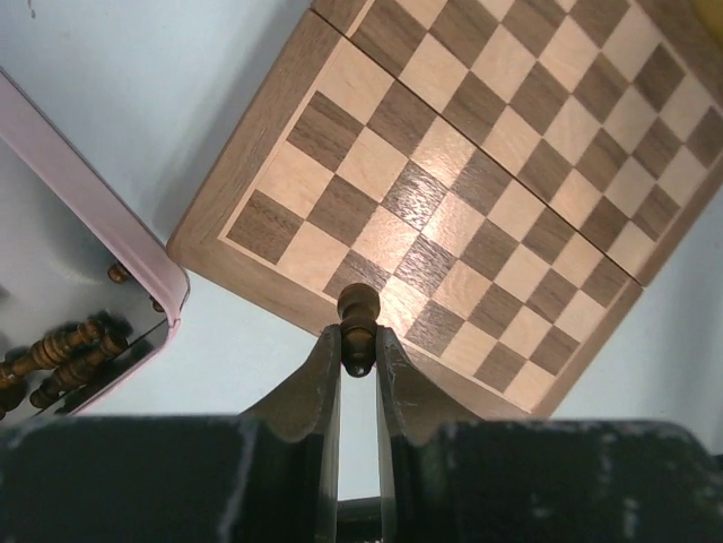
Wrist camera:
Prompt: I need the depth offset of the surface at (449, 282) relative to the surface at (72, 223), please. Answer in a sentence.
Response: The additional distance from the camera to the surface at (449, 282), beyond the surface at (72, 223), is 4.4 cm.

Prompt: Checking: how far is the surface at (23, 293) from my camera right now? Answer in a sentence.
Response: From the viewpoint of this photo, the surface at (23, 293) is 23.1 cm away.

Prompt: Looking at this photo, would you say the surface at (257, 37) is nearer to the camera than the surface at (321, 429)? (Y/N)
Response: N

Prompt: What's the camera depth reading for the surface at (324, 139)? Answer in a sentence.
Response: Looking through the camera, the surface at (324, 139) is about 22.8 cm away.

